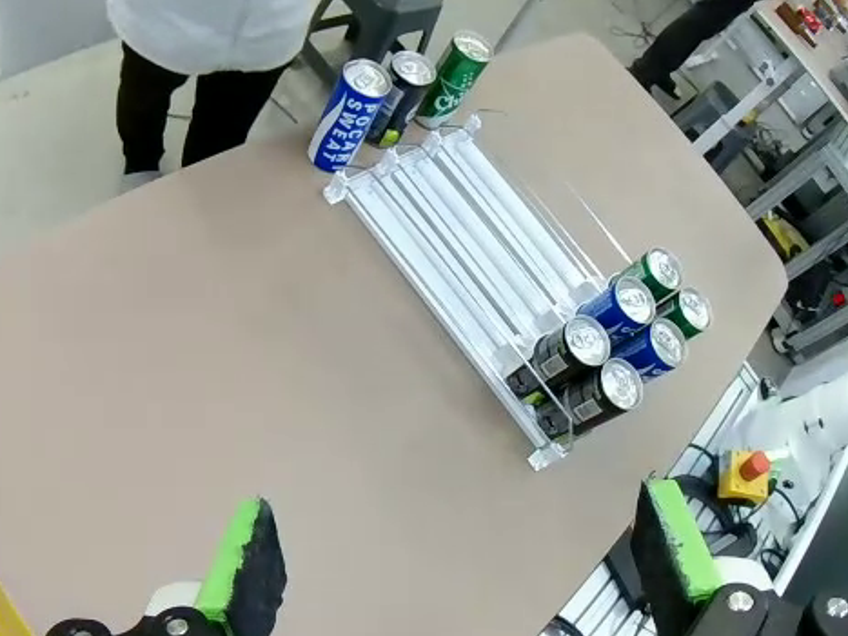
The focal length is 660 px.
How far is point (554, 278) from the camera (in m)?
0.782
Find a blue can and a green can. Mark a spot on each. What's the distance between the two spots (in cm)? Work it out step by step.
Blue can: pixel (623, 308), depth ≈ 62.2 cm
Green can: pixel (660, 271), depth ≈ 66.2 cm
Offset across the image ≈ 6.8 cm
Depth offset = 66.2 - 62.2 = 4.0 cm
Distance = √(offset across the image² + depth offset²) = √(6.8² + 4.0²) = 7.9 cm
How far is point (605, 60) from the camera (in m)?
1.082
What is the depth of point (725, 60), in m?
3.223
